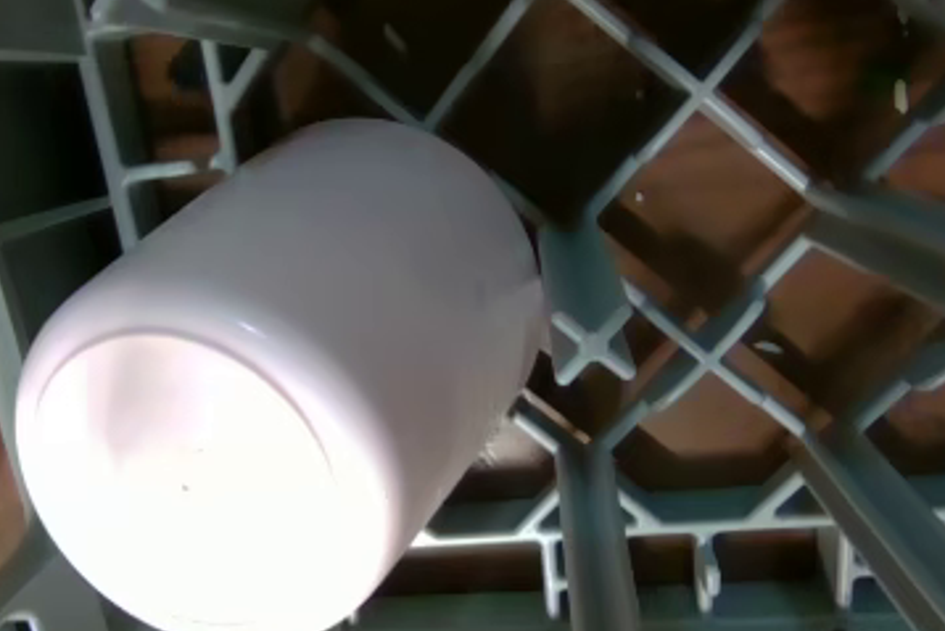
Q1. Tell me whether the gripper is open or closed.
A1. I can't tell whether the gripper is open or closed, because its fingers aren't clearly visible in the photo.

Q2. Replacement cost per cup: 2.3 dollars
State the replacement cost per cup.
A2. The replacement cost per cup is 2.3 dollars.

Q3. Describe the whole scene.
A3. A smooth, pinkish-white cup lies tilted with its brightly lit base toward the camera, in a grey plastic rack with a diamond-shaped lattice. A brown surface with small pale specks shows through the gaps in the rack.

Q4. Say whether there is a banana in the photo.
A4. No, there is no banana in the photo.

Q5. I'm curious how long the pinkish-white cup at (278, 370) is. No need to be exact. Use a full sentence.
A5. Taking its longest dimension, the pinkish-white cup at (278, 370) measures about 97 millimetres.

